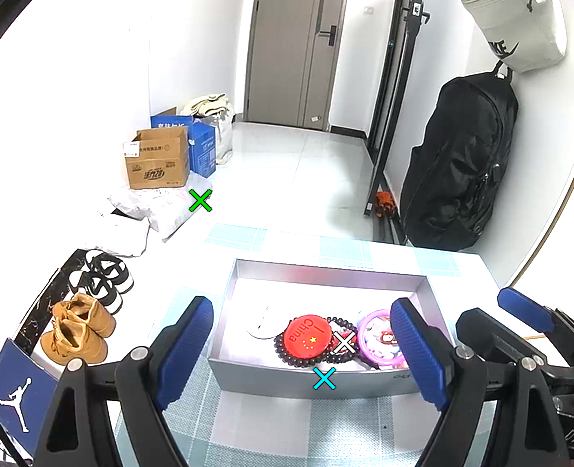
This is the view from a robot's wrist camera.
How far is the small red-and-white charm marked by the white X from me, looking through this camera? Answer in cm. 19.9 centimeters
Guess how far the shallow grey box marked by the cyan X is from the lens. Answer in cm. 14.0 centimeters
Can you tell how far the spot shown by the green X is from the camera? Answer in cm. 107.7 centimeters
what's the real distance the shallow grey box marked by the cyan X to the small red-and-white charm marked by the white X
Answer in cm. 6.4 centimeters
